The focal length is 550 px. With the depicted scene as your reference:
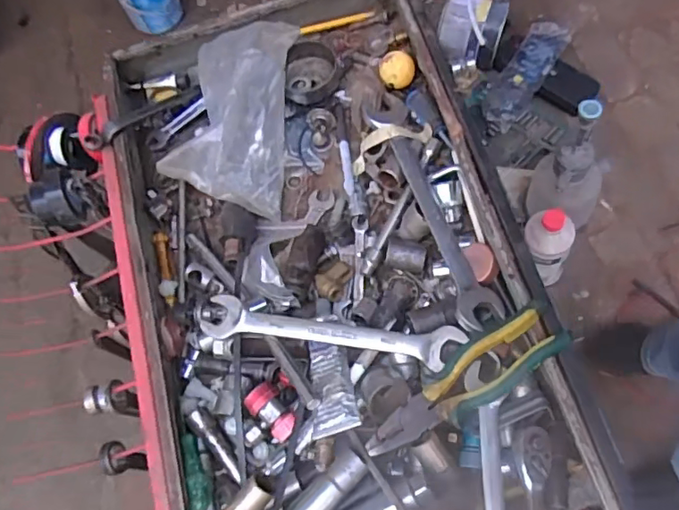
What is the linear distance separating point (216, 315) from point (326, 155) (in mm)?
215

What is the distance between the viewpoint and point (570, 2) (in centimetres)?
149.0

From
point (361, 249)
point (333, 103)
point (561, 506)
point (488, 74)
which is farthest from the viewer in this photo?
point (488, 74)

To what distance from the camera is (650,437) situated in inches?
44.28

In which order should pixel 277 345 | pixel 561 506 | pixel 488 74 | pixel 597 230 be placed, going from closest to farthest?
1. pixel 561 506
2. pixel 277 345
3. pixel 597 230
4. pixel 488 74

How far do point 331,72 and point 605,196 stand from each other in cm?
86.6

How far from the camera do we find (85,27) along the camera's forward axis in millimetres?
1664

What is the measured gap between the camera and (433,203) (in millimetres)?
548

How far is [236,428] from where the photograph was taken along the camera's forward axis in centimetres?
51.2

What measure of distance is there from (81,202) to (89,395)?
22.3cm

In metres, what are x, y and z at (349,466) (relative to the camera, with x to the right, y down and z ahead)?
(0.009, 0.179, 0.460)

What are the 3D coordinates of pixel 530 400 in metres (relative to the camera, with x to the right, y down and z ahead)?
(0.164, 0.125, 0.455)

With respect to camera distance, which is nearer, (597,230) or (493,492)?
(493,492)

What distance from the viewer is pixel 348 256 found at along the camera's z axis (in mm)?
578

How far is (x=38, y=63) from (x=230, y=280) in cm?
125.8

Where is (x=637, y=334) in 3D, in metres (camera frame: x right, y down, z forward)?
(0.631, 0.168, 1.110)

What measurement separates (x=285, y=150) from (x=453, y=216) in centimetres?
19.8

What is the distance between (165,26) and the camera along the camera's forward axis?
62.27 inches

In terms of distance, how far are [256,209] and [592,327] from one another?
2.806 ft

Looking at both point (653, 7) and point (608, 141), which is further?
point (653, 7)

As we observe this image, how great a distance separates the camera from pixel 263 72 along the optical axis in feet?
1.913

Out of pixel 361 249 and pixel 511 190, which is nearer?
pixel 361 249

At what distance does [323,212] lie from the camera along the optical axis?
0.604m
